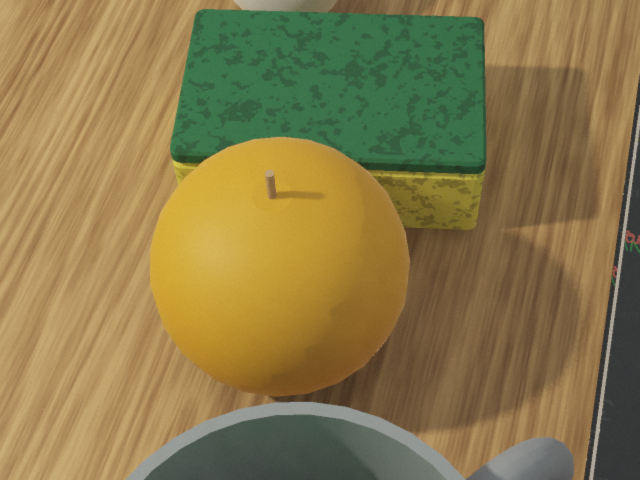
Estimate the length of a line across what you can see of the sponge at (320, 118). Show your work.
Real size ≈ 10.2 cm
Edge pixels: (176, 114), (485, 123)
Size in the image = √((485 - 176)² + (123 - 114)²) = 309 px
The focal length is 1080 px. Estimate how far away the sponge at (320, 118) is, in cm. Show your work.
Distance from the camera = focal length · real size / size in the image = 1080 · 10.2 / 309 = 35.7 cm
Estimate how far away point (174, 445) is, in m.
0.231
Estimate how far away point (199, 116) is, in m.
0.358
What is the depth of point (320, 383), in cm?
31.2
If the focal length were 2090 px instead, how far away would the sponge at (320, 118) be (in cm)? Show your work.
Distance from the camera = focal length · real size / size in the image = 2090 · 10.2 / 309 = 69.0 cm
